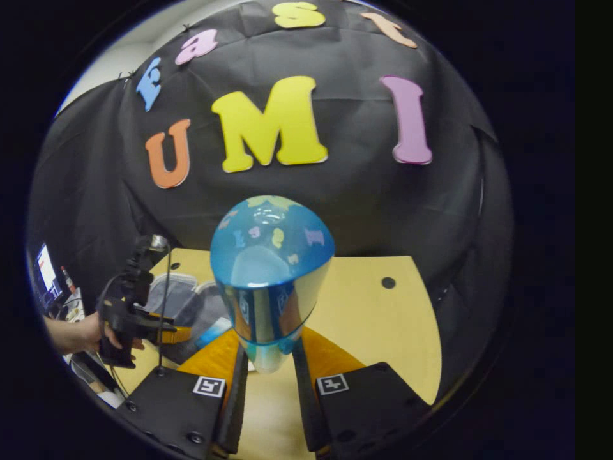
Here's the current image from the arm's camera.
Given 4.1 cm, is the spot at pixel [334, 367] nearer the camera than that?
[a] Yes [b] No
[b]

For the spot at pixel [235, 351] and the spot at pixel [228, 268], how much farther from the camera is the first?
[a] 7.8 cm [b] 3.7 cm
[b]

How far into the scene is the spot at pixel [344, 119], counting from the camera?
[a] 59.5 cm [b] 122.6 cm [c] 28.9 cm
[a]

